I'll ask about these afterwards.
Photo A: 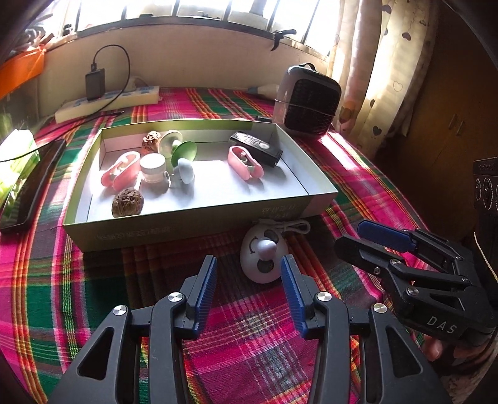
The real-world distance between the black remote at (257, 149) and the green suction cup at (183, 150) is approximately 88 mm.
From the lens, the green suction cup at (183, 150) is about 180 mm away.
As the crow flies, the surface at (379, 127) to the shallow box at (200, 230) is 952 mm.
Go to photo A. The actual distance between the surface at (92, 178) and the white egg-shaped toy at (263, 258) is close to 181 mm.
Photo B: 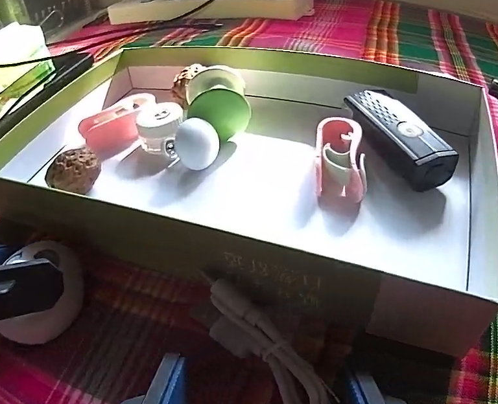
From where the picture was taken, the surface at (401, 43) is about 338 mm away.
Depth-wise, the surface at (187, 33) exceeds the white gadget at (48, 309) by 263 mm.
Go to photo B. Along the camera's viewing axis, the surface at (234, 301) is 130 mm out.
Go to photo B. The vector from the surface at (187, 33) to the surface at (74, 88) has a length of 197 mm.
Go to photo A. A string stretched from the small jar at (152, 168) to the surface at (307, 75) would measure 271 mm.
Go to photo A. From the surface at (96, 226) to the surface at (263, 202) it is 123 mm.
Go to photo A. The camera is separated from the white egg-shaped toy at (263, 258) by 133 mm.
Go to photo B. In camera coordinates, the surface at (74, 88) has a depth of 235 mm.
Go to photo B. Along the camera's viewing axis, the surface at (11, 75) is 338 mm out.
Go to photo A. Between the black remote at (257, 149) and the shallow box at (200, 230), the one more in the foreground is the shallow box.
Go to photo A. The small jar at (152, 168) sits 162 mm from the camera.
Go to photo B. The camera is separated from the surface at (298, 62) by 229 mm.
